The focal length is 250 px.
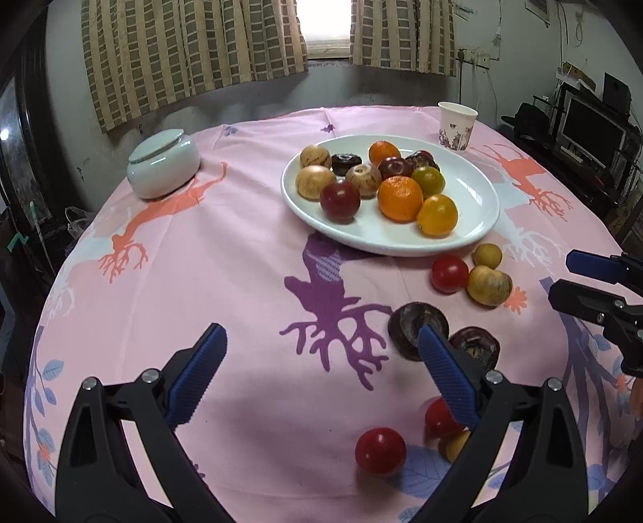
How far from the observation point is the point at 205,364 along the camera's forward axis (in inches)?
3.39

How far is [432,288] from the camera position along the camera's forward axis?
0.623 feet

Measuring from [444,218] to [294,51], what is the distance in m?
0.877

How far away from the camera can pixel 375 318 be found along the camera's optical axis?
0.178 m

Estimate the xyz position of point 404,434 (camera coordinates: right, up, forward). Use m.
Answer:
(0.053, -0.113, 0.119)

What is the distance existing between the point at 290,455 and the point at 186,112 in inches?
44.23

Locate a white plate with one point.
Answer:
(474, 225)

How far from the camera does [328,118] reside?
1.546 ft

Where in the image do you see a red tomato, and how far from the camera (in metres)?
[449,274], 0.174 metres

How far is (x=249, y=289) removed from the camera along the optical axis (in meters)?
0.204

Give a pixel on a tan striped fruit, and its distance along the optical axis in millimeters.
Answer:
(489, 285), 161 millimeters

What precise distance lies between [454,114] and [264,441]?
1.519ft

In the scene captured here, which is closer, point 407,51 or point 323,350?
point 323,350

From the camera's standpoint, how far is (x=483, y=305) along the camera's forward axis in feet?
0.573

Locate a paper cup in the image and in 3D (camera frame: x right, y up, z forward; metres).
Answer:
[457,126], at (0.223, 0.211, 0.320)

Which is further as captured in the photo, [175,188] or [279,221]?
[175,188]

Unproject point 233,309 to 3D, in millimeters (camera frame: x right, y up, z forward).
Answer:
(-72, -45, 191)

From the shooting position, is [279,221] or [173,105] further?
[173,105]

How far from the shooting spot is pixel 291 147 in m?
0.387

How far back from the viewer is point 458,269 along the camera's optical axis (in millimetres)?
174

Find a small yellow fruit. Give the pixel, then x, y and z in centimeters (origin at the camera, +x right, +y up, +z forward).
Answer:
(487,254), at (15.2, 0.0, 19.0)

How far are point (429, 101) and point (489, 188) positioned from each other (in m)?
0.968

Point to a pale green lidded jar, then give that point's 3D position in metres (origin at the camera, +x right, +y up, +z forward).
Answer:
(163, 167), at (-0.242, 0.134, 0.306)
